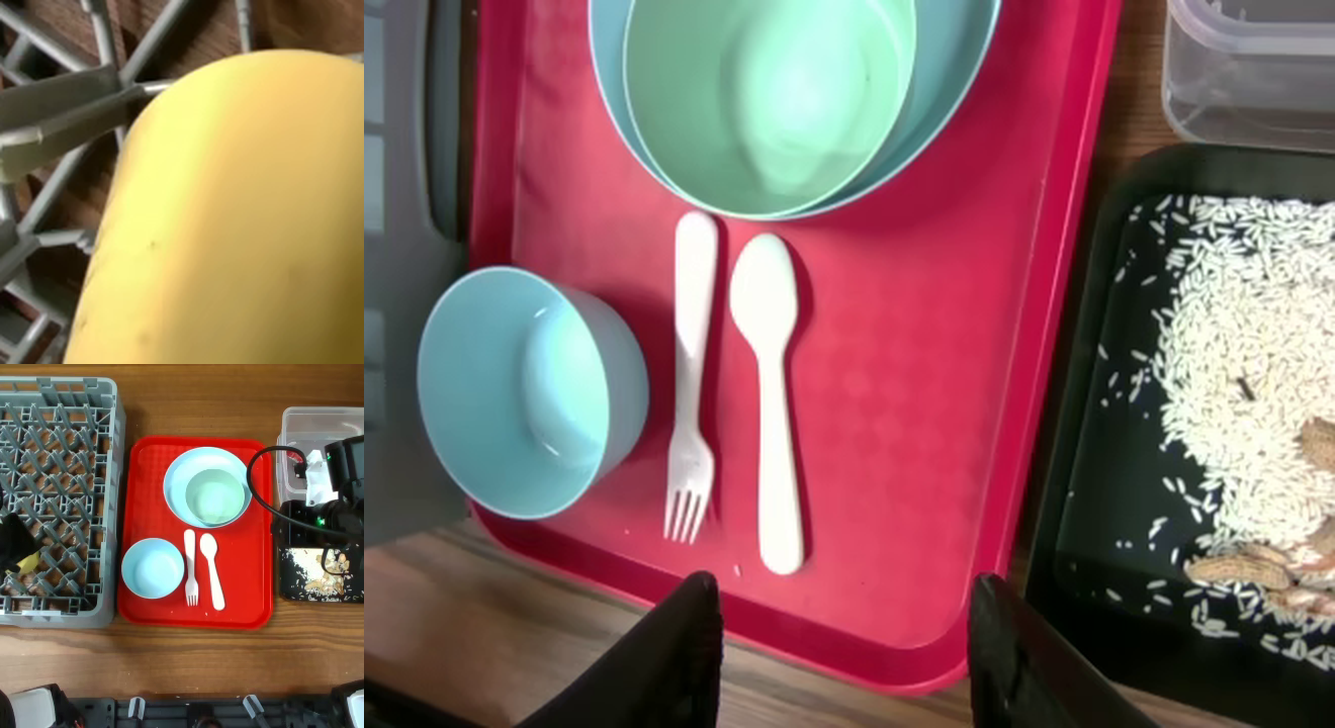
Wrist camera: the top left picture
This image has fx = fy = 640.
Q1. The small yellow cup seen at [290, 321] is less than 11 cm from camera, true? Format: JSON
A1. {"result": true}

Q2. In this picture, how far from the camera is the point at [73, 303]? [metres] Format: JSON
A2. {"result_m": 0.195}

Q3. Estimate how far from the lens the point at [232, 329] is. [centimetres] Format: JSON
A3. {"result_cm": 6.8}

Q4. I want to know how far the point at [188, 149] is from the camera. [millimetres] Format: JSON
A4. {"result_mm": 88}

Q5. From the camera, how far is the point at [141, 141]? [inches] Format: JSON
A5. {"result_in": 3.9}

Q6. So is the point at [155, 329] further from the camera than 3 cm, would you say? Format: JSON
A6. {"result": true}

